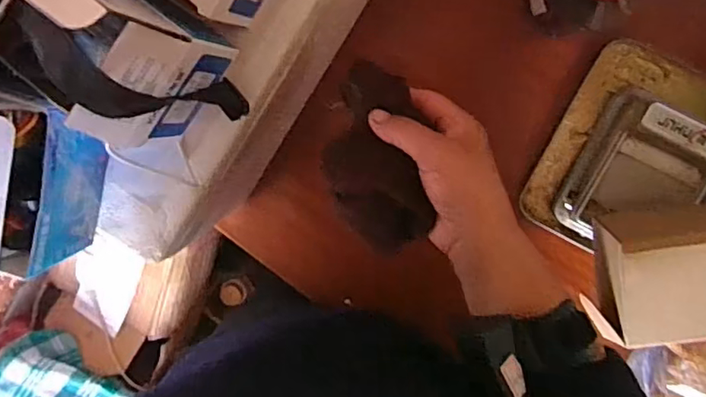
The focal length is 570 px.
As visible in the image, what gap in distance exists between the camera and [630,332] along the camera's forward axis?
47.4 cm

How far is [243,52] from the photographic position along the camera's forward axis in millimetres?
388

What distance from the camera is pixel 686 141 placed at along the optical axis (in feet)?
1.543

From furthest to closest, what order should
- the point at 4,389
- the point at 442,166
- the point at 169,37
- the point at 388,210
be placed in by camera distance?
the point at 4,389
the point at 388,210
the point at 442,166
the point at 169,37

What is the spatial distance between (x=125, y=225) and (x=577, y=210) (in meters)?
0.389

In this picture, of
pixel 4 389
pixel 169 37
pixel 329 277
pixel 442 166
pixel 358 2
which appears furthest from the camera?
pixel 4 389

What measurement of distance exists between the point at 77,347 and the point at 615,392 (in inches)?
34.71

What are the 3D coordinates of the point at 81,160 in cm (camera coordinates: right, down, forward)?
(-18.1, -2.7, 39.2)

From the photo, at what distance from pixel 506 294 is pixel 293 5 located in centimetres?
23.6

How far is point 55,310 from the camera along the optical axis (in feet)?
3.328

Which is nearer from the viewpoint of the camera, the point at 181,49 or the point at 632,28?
the point at 181,49

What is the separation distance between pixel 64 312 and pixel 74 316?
0.068ft

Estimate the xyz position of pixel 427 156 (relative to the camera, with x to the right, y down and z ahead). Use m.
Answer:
(0.048, -0.028, 0.364)

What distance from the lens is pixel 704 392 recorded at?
53.6cm

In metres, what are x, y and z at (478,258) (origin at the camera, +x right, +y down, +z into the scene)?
(0.082, 0.038, 0.369)

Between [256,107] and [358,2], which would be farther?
[358,2]

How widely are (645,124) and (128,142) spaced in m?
0.409

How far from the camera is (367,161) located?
395mm

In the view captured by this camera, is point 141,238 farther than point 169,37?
Yes

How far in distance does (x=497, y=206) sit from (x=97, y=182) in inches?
11.04

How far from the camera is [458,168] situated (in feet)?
1.183

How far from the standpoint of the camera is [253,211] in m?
0.621

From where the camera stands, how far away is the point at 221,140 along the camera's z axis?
0.408 meters
